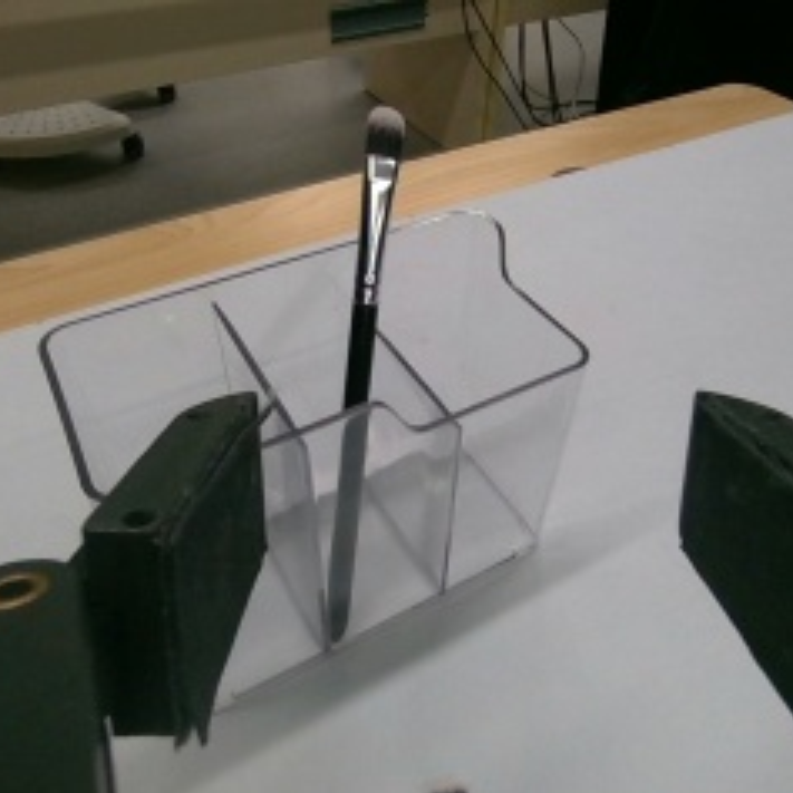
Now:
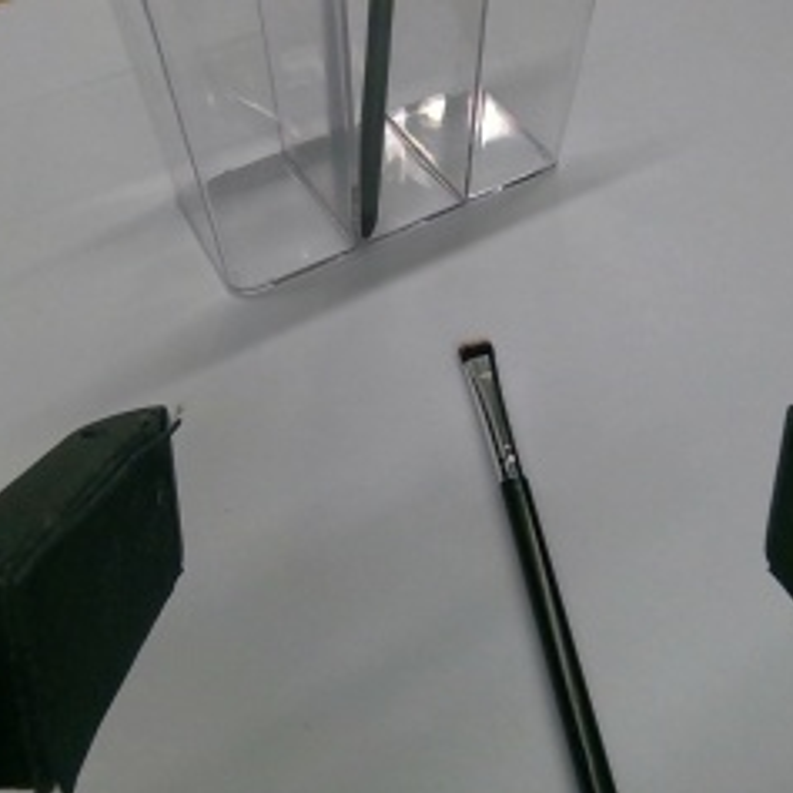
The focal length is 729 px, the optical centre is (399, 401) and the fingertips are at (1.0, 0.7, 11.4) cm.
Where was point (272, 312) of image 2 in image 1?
[233, 734]
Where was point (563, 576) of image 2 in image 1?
out of view
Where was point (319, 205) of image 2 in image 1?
[289, 598]
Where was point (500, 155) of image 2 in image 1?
[481, 533]
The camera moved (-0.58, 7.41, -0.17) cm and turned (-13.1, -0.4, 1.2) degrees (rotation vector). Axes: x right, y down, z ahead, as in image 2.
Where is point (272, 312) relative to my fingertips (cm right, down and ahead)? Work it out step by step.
Same point in image 1: (233, 734)
Lens distortion: small
Without the rotation = (233, 734) rotated by (13.1, 0.4, -1.2) degrees = (255, 551)
Parallax in y = 551 - 312 = 239 px
Pixels from centre = 551 - 401 = 150 px
Depth = (focal length * move down - pixels from centre * move ahead) / parallax = (729 * 7.41 - 150 * (-0.17)) / 239 = (5401.89 - (-25.5)) / 239 = 5427.39 / 239 = 22.7 cm
Right of the camera = (x - centre x) * depth / focal length = (272 - 399) * 22.7 / 729 = -4.0 cm
Down from the camera = (y - centre y) * depth / focal length = (312 - 401) * 22.7 / 729 = -2.8 cm
Offset = (right, down, depth) - fingertips = (-4.0, -2.8, 22.7) - (1.0, 0.7, 11.4) = (-5.0, -3.5, 11.3) cm
If I closed now, would that point be between the fingertips? no
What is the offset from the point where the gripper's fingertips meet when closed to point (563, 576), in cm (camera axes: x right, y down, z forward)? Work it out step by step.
Same point in image 1: out of view, so can't triangulate
Estimated depth ≈ 17.9 cm
Right of the camera = (x - centre x) * depth / focal length = (563 - 399) * 17.9 / 729 = 4.0 cm
Down from the camera = (y - centre y) * depth / focal length = (576 - 401) * 17.9 / 729 = 4.3 cm
Offset = (right, down, depth) - fingertips = (4.0, 4.3, 17.9) - (1.0, 0.7, 11.4) = (3.0, 3.6, 6.5) cm
If I closed now, would that point be between the fingertips? no
